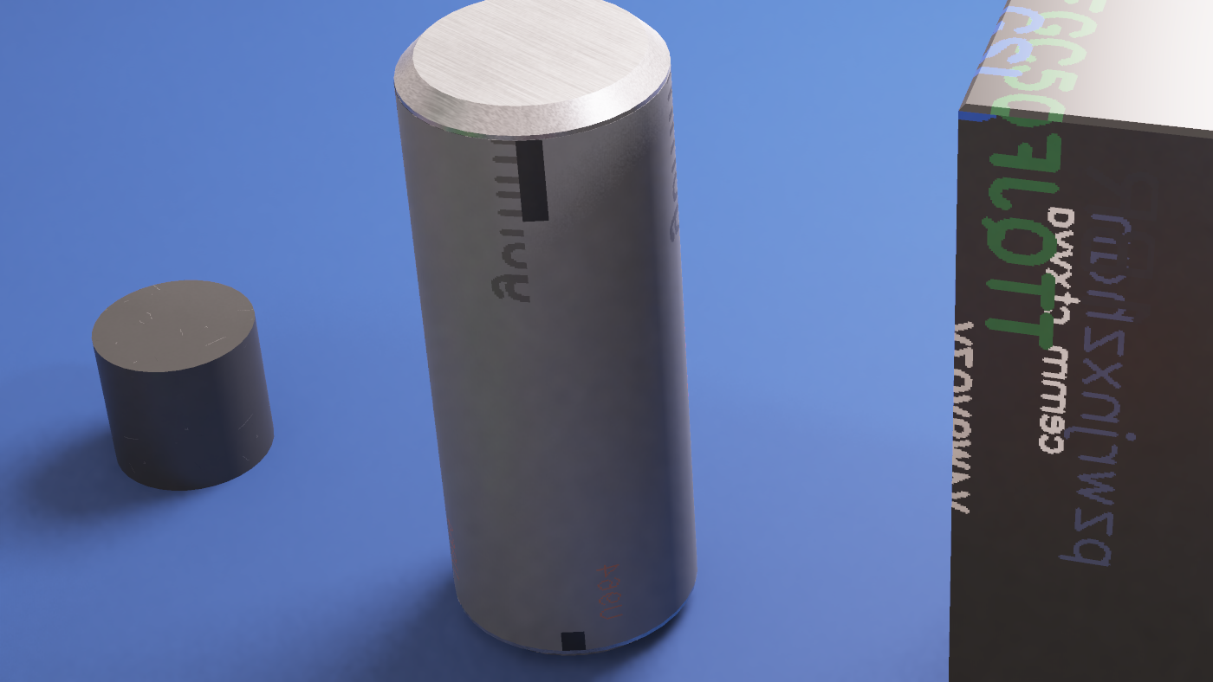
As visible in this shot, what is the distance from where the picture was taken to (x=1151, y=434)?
0.377 meters

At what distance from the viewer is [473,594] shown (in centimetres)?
56.1

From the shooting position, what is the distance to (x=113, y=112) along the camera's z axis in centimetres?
76.9

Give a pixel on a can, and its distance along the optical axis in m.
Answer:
[553,317], 0.508 m

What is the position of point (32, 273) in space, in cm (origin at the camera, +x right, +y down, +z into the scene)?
(-15.2, -1.8, 70.0)

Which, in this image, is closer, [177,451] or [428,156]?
[428,156]

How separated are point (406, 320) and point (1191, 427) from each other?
1.070 ft

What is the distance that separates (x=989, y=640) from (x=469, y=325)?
0.476 ft

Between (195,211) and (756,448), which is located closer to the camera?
(756,448)

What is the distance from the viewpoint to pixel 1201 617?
15.45 inches

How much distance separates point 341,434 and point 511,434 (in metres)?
0.116

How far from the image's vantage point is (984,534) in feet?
1.301

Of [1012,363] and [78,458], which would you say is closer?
[1012,363]

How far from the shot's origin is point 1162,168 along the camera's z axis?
35.2 centimetres

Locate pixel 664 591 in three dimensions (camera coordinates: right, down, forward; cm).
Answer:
(1.2, 5.3, 55.8)

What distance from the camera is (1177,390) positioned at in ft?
1.218

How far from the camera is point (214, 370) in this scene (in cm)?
60.3

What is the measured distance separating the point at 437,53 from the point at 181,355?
0.132m
